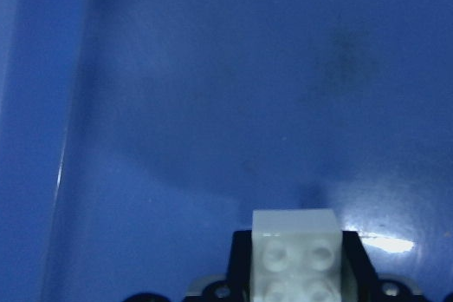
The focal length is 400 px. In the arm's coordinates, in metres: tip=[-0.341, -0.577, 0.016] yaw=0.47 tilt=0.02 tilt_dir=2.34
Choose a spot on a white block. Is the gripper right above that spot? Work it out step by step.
White block: at (295, 277)
Going straight down, the gripper lands at: (299, 251)
Error right in the picture ≈ -0.003 m
Error up in the picture ≈ 0.000 m
Picture right, in the arm's axes = (cos(yaw), sin(yaw)) = (cos(0.47), sin(0.47)) = (0.892, 0.453)
Picture up, in the arm's axes = (-sin(yaw), cos(yaw)) = (-0.453, 0.892)
Move = error right × picture right + error up × picture up = -0.003 × (0.892, 0.453) + 0.000 × (-0.453, 0.892) = (-0.003, -0.001) m
Target = tip + move = (-0.341, -0.577) + (-0.003, -0.001) = (-0.344, -0.578) m
Distance to move = √((-0.003)² + (-0.001)²) = 0.003 m
Lined up (within 0.02 m)? 0.003 < 0.02, so yes
